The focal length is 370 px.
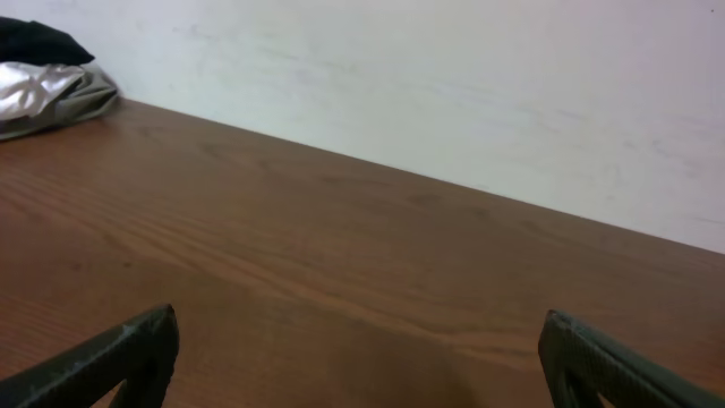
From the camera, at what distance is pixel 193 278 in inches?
12.92

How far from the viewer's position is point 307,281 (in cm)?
34.9

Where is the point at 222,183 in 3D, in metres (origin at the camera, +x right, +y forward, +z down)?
(-0.177, 0.476, -0.025)

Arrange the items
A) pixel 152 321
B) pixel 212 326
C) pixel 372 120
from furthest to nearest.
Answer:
pixel 372 120 → pixel 212 326 → pixel 152 321

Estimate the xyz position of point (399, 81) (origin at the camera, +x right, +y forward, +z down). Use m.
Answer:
(0.060, 0.547, -0.181)

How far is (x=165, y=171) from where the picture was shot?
476 mm

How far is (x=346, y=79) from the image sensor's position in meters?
0.56

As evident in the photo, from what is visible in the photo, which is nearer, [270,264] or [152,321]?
[152,321]

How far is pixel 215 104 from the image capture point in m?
0.63

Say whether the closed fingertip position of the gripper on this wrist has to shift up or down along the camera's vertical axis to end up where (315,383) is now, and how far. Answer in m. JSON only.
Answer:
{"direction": "down", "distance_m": 0.095}

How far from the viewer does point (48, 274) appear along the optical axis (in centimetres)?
30.2

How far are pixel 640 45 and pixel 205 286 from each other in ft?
1.90

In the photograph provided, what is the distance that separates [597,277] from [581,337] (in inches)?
17.32

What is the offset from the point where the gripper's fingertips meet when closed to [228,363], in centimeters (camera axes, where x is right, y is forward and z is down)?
(-9.4, 16.9, 8.1)

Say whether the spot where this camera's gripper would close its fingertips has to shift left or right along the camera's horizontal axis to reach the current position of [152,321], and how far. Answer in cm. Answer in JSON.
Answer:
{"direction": "left", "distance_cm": 4.9}

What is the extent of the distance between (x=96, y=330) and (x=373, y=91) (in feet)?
1.48

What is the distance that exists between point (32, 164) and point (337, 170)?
0.38 meters

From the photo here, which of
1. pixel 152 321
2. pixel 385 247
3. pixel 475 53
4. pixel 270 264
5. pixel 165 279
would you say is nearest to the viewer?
pixel 152 321

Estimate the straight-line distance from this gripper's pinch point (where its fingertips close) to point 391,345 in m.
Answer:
0.23

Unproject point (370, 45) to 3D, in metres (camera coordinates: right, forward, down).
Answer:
(0.017, 0.534, -0.228)

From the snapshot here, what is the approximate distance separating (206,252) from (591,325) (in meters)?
0.39

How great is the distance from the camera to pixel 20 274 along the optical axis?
11.70 inches

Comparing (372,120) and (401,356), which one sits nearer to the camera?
(401,356)

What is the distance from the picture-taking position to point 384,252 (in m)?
0.41

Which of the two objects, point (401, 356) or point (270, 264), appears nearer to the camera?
point (401, 356)

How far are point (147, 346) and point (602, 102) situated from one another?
588mm

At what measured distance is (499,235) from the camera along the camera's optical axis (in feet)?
1.60
